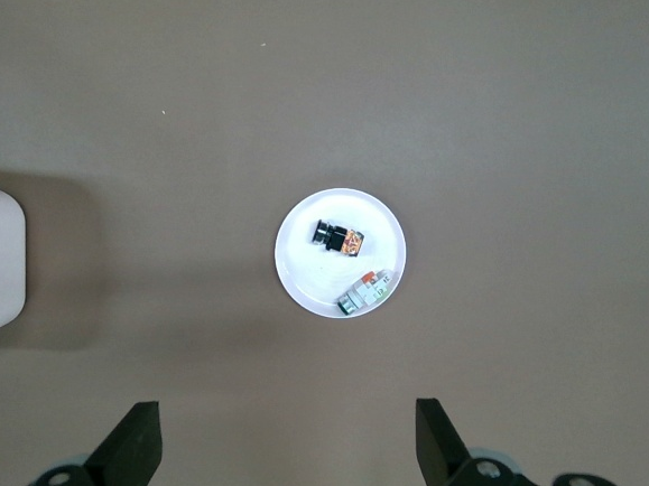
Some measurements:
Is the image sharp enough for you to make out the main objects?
Yes, the main objects are reasonably clear, though their finest details are hard to read.
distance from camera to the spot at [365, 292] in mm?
619 millimeters
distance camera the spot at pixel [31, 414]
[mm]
647 millimeters
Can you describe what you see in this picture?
Two small objects, one black and orange and the other whitish with orange and green parts, lie on a round white plate on a plain grey-brown surface, with dark gripper fingers at the bottom and part of a white object at the left edge.
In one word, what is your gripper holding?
Nothing
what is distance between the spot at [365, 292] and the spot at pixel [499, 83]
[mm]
350 millimeters
